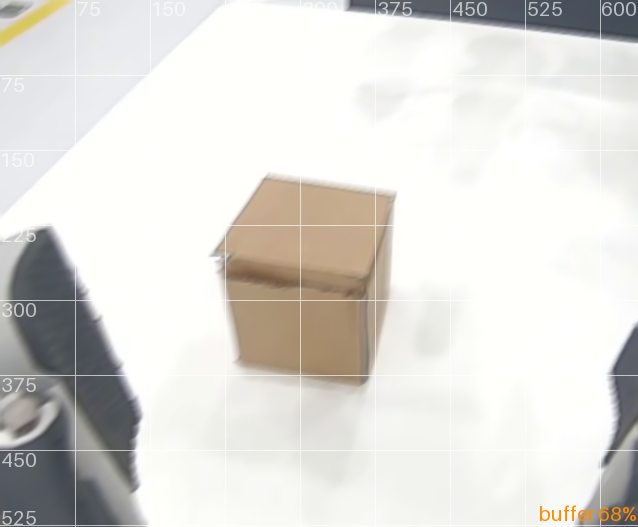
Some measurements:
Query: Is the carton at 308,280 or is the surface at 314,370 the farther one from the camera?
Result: the surface at 314,370
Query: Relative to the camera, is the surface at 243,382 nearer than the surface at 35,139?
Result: yes
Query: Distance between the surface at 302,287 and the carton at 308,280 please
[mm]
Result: 5 mm
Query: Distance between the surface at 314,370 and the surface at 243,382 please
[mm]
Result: 43 mm
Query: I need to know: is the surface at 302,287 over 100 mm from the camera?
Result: yes
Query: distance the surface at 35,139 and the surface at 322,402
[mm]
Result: 1698 mm
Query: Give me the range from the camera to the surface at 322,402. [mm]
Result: 322 mm
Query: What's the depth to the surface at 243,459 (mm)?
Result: 300 mm
